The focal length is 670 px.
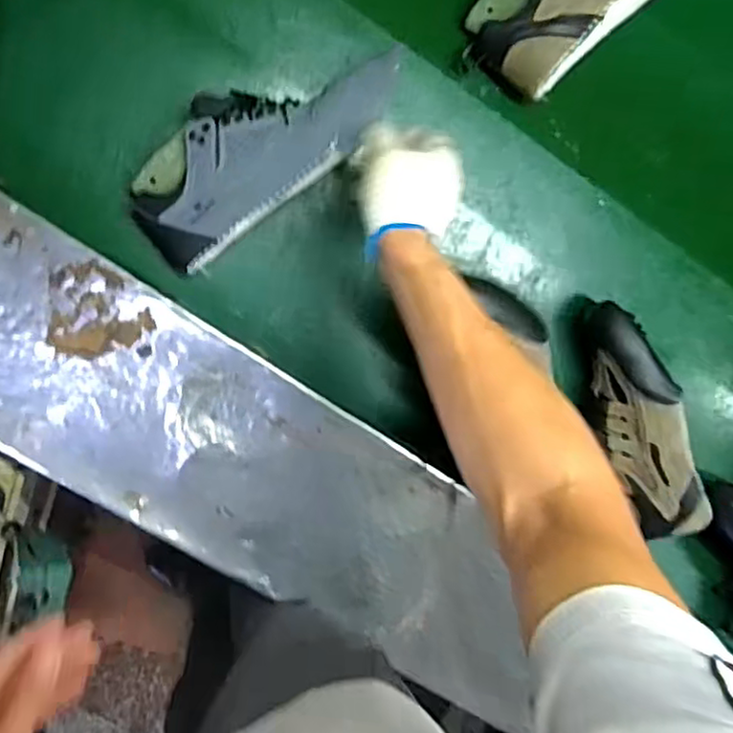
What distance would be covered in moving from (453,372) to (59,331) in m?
0.42

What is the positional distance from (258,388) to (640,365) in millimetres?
411

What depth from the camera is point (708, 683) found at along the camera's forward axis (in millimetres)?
265

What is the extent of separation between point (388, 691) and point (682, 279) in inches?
22.76

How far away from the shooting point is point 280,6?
0.69 metres

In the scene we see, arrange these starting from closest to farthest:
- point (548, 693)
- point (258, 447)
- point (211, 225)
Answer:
1. point (548, 693)
2. point (211, 225)
3. point (258, 447)

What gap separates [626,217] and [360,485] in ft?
1.44

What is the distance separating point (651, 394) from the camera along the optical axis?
740 mm

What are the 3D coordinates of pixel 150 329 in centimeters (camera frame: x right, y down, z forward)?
(-22.6, -4.0, 69.0)

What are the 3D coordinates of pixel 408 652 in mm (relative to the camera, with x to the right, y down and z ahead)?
(45, 326, 803)

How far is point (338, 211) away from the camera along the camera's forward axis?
742 millimetres

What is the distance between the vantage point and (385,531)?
77.8cm

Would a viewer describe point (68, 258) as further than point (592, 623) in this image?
Yes

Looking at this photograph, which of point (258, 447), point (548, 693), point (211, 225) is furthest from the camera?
point (258, 447)

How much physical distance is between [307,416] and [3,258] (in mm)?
350

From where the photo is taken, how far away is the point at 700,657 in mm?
282

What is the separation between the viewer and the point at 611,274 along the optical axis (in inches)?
32.36

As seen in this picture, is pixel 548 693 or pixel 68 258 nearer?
pixel 548 693

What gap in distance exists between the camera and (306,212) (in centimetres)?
73.2

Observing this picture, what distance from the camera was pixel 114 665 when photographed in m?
1.50

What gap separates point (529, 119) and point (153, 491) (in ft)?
1.93

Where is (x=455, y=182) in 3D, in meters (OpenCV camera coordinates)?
(0.078, -0.167, 0.597)

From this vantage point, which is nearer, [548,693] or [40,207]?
[548,693]
